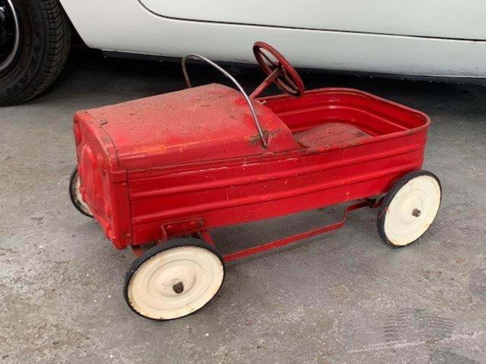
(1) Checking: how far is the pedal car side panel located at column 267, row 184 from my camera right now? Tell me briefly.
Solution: Maybe 1.77 metres.
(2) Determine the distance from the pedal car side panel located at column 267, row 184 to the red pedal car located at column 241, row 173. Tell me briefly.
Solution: Around 0.07 metres, point to point.
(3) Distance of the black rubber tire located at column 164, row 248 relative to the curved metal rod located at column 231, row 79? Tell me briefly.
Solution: Best guess: 0.40 metres.
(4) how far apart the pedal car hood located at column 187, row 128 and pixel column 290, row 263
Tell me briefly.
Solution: Straight line: 0.42 metres.
